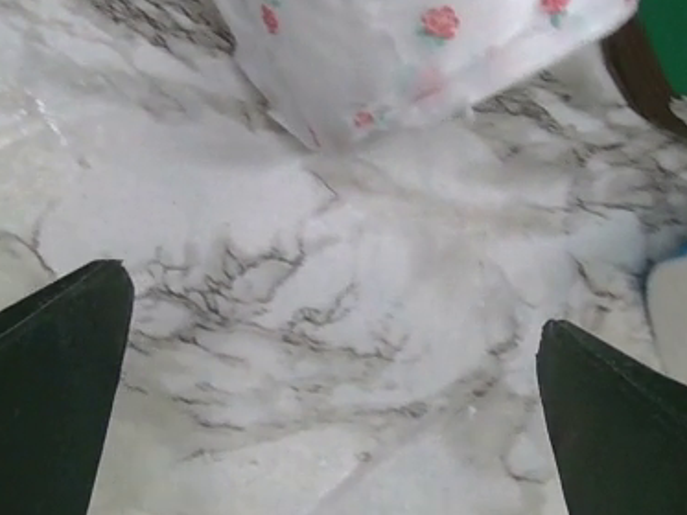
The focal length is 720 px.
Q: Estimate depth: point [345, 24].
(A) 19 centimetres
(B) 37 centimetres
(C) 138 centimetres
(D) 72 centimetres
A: A
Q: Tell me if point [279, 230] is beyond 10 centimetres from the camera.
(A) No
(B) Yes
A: B
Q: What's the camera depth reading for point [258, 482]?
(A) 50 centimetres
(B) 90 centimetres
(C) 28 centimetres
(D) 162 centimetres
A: C
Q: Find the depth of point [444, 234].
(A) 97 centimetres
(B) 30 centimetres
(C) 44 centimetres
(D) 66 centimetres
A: B
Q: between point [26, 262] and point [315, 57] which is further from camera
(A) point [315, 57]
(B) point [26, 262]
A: B
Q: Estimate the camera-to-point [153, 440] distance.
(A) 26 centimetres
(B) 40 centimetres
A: A
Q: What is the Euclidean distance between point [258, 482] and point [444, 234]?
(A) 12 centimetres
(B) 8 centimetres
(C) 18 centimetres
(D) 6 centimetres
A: A
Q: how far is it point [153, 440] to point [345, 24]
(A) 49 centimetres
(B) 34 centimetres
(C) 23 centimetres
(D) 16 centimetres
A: D
